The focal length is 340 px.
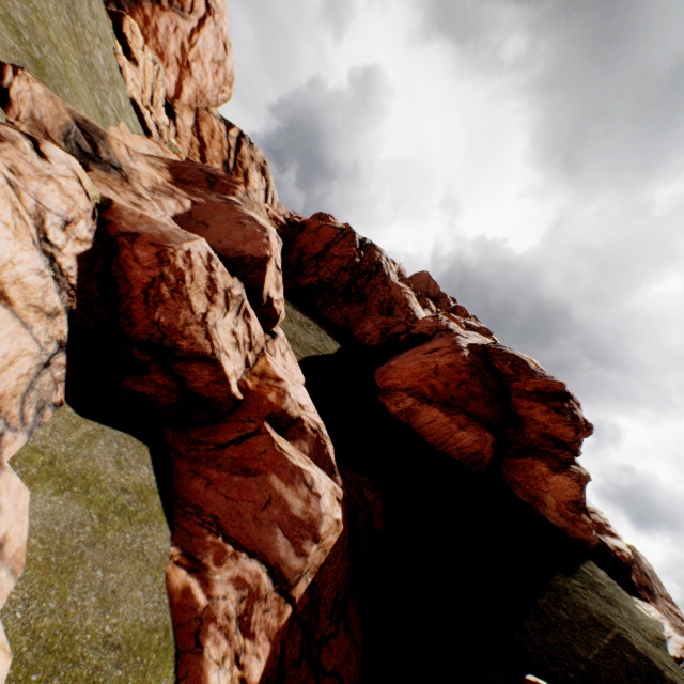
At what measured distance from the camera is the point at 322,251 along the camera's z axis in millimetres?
37281

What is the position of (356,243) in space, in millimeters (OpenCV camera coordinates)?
(1629, -11165, 38625)

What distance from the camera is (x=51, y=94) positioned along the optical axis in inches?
410

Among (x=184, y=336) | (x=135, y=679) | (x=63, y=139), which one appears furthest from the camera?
(x=63, y=139)

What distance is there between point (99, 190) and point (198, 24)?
49.1 m

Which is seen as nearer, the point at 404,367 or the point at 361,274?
the point at 404,367

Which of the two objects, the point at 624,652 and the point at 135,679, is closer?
the point at 135,679

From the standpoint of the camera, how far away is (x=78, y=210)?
8.52m

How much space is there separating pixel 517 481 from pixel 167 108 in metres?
57.3

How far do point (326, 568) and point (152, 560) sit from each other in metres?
5.00

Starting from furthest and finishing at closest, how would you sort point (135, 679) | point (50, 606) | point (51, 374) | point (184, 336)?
point (184, 336), point (51, 374), point (135, 679), point (50, 606)

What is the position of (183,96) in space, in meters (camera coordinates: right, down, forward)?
(-21.88, -33.82, 47.16)

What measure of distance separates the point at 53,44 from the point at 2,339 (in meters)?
14.8

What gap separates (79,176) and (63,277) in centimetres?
296

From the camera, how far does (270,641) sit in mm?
8328

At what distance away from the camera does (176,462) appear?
33.5ft

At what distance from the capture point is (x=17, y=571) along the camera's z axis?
5.59m

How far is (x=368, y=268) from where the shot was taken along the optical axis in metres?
37.7

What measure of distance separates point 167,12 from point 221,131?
47.8 ft

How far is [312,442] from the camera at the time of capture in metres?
12.8

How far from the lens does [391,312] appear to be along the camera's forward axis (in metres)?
35.9

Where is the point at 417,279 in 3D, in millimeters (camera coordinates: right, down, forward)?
(15986, -13265, 72562)

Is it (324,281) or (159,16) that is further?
(159,16)
